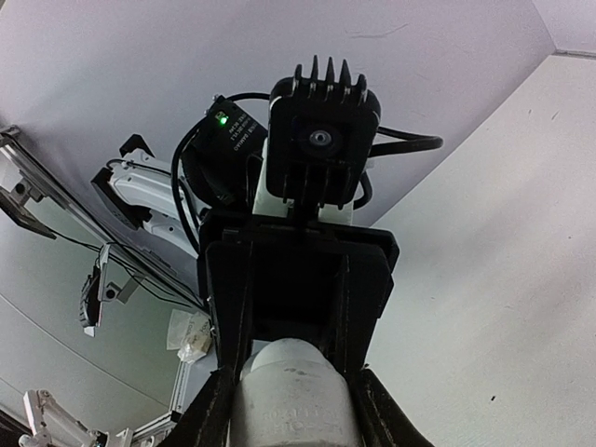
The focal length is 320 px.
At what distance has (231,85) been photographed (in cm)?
54.5

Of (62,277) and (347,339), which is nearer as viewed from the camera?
(347,339)

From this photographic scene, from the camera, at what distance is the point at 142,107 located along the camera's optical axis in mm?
550

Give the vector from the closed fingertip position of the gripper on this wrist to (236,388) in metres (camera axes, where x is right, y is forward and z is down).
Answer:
(-0.019, -0.005, 0.000)

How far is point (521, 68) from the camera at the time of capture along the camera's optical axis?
0.526 metres

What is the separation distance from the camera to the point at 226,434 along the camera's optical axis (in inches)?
3.13

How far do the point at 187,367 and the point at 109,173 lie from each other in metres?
0.666

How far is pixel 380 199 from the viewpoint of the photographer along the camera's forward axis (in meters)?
0.647

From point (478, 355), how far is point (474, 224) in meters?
0.209

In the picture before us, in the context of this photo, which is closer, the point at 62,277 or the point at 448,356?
the point at 448,356

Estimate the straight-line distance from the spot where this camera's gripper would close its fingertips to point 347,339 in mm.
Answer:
33

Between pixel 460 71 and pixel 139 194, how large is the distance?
0.619m

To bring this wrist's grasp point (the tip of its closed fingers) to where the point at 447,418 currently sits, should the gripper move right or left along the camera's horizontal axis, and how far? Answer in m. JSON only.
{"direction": "right", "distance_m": 0.170}

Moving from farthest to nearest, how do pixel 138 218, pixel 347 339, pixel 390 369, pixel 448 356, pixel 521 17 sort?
pixel 521 17 → pixel 138 218 → pixel 390 369 → pixel 448 356 → pixel 347 339

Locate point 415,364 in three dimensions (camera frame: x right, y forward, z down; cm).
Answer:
(15.9, 36.3, 18.0)

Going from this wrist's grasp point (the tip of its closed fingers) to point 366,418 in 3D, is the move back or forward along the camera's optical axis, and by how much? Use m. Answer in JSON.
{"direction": "back", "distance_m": 0.022}

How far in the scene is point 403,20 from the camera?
498mm

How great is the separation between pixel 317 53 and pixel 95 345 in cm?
164.7

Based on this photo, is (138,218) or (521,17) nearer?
(138,218)

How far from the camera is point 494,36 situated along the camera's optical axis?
1.648ft

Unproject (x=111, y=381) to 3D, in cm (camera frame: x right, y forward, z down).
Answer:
(-100.8, 145.8, 88.2)

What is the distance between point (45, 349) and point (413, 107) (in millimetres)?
2009

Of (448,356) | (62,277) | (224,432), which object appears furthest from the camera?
(62,277)

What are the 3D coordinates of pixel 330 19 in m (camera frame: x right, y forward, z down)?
(0.071, 0.498, -0.371)

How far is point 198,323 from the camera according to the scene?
82.3 centimetres

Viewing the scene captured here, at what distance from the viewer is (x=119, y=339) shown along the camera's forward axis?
54.04 inches

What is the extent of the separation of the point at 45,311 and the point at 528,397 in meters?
1.830
